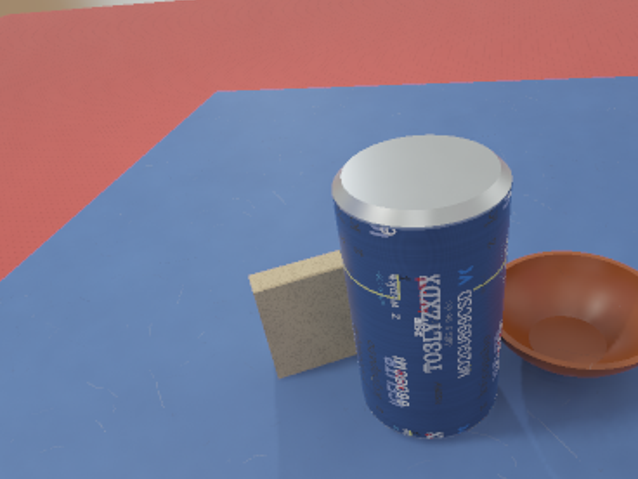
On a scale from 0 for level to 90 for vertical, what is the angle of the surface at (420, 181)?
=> 0 degrees
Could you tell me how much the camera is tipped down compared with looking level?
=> 33 degrees
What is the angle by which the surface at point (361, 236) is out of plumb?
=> 0 degrees
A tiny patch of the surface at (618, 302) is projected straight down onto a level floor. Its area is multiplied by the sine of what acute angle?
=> 42 degrees
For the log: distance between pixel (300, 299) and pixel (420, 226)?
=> 10.3 cm
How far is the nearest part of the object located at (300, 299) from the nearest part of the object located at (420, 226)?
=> 1.0 cm
